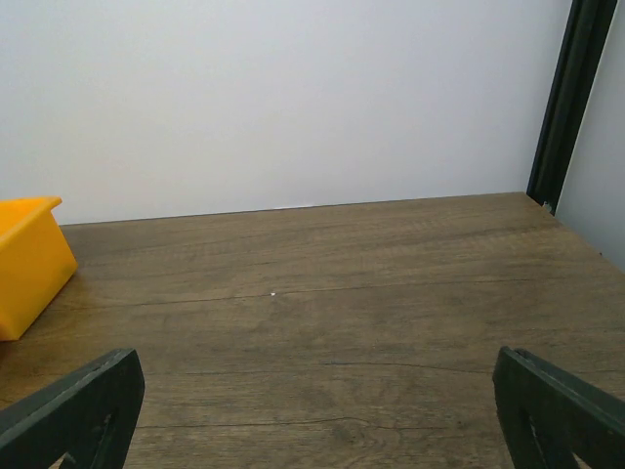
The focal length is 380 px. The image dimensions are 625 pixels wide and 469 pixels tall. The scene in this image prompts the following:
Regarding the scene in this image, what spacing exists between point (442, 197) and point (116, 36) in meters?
0.44

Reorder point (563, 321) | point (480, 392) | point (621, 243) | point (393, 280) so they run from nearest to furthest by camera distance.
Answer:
point (480, 392) < point (563, 321) < point (393, 280) < point (621, 243)

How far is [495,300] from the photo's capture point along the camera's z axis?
30.4 centimetres

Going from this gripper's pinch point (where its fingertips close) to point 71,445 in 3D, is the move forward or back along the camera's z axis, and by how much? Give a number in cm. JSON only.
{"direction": "back", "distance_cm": 2.3}

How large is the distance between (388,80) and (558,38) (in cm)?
19.4

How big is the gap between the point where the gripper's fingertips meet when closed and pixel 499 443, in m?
0.17

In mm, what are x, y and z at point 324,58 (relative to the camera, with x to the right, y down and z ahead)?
(16, -199, 429)

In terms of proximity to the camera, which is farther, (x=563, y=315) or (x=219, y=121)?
(x=219, y=121)

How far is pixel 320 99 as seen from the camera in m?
0.45

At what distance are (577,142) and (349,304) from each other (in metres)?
0.35

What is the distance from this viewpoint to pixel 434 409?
0.23 metres

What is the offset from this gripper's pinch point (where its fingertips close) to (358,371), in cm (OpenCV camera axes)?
(3.1, 5.8, 16.0)

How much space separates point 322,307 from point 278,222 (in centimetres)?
16.5

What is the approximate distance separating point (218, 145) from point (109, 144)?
0.14 meters

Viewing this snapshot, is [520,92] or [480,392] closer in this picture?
[480,392]

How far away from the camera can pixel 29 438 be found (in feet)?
0.20

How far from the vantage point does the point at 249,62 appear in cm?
42.9

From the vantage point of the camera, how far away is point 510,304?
0.979ft

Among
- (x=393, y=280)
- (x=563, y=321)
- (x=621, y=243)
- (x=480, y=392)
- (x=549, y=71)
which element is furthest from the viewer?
(x=549, y=71)

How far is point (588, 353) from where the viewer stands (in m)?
0.25

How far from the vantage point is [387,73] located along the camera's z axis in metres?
0.44

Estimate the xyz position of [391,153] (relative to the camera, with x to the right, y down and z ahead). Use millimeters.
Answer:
(103, -103, 489)

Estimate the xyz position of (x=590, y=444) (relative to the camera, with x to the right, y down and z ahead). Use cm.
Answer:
(4.7, 3.5, 6.4)

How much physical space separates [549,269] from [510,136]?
0.22 meters

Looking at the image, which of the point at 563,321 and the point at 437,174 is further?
the point at 437,174

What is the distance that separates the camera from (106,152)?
477 millimetres

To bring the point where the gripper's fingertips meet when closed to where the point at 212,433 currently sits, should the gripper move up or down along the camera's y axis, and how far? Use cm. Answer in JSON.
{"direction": "down", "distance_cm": 8.4}
